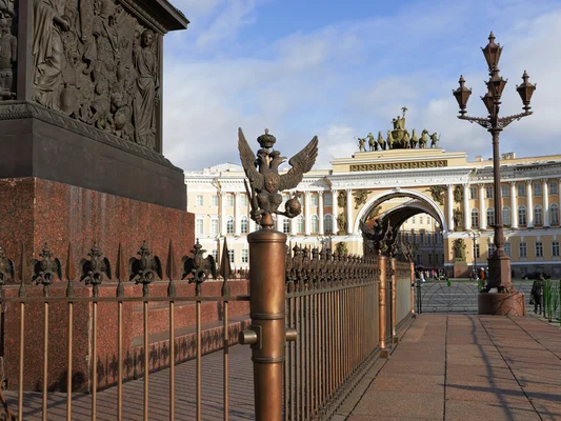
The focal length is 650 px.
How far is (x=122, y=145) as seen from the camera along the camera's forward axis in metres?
7.37

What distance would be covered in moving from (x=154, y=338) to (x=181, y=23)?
5.24 metres

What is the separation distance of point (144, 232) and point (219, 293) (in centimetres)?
135

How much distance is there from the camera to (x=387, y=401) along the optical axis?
15.6 ft

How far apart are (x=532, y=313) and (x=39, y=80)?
13.8 metres

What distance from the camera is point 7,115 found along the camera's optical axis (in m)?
5.78

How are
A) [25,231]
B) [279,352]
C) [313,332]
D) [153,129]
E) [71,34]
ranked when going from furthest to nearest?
[153,129] → [71,34] → [25,231] → [313,332] → [279,352]

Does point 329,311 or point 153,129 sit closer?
point 329,311

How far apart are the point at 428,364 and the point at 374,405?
223 cm

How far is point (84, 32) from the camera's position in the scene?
691 cm

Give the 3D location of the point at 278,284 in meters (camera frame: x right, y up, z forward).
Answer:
(-0.01, -0.31, 2.68)

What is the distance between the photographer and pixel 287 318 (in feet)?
9.91

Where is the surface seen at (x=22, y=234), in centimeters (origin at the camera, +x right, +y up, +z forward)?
(-209, -19, 521)

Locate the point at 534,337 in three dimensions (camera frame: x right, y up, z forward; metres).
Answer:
(3.73, -1.87, 9.58)

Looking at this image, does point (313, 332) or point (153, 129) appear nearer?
point (313, 332)

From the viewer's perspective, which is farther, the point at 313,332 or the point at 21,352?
the point at 313,332

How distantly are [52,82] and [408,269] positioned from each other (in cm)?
924

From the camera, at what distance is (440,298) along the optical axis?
1024 inches

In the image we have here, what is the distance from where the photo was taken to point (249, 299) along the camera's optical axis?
2682 millimetres

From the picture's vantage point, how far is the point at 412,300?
47.4 ft

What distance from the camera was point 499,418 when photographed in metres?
4.26

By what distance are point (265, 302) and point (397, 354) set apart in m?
5.21

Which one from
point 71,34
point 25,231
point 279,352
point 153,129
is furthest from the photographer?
point 153,129
